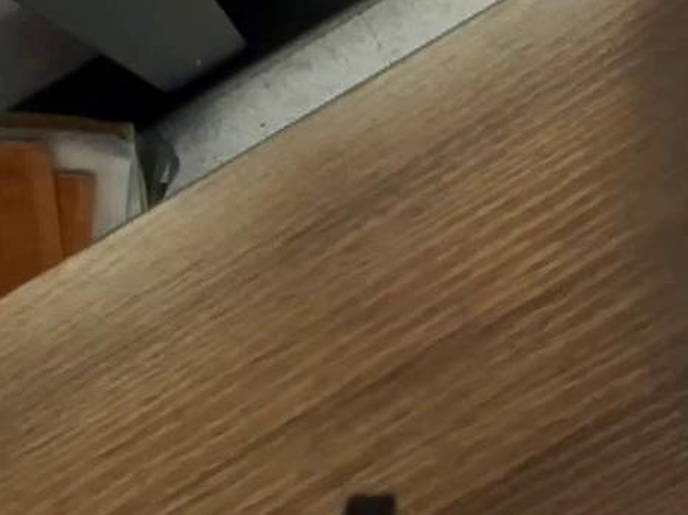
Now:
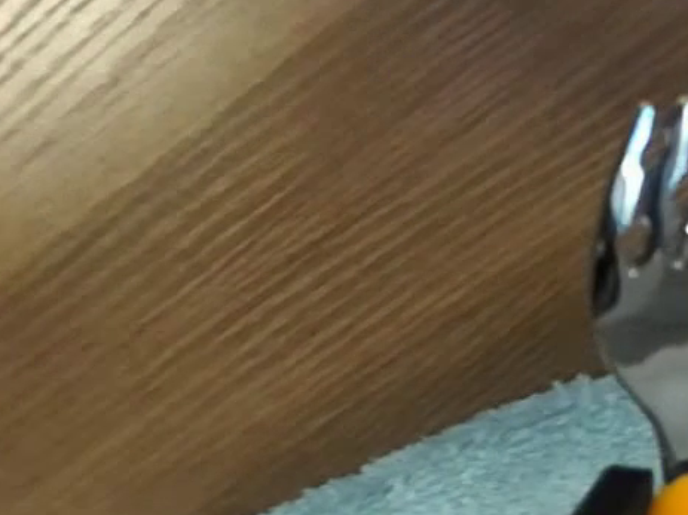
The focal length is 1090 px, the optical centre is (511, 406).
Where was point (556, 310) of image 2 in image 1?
out of view
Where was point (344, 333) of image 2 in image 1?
out of view
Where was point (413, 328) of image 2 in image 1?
out of view
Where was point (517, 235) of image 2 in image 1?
out of view
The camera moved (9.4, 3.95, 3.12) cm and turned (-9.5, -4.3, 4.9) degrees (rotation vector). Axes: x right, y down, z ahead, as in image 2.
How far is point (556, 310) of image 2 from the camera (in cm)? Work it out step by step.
Same point in image 1: out of view, so can't triangulate
Depth by eye ≈ 28.9 cm
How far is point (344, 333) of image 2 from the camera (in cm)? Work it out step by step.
Same point in image 1: out of view, so can't triangulate
Depth by eye ≈ 28.8 cm
